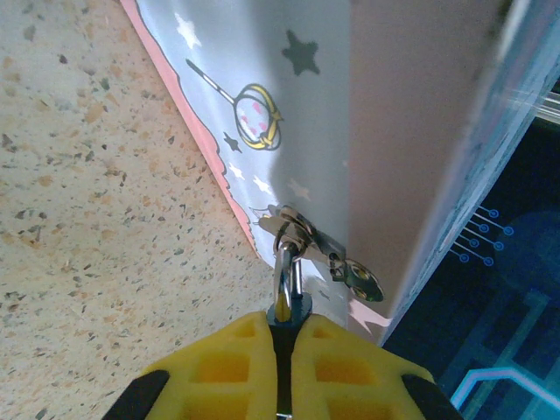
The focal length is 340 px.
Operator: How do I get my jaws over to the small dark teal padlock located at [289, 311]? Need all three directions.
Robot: 0.0 inches right, then 0.4 inches up, then 0.1 inches back
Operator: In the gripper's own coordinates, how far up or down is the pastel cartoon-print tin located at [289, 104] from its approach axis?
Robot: 2.4 inches up
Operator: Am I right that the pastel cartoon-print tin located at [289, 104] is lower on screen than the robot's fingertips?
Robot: no
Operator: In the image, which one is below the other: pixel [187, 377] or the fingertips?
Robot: pixel [187, 377]
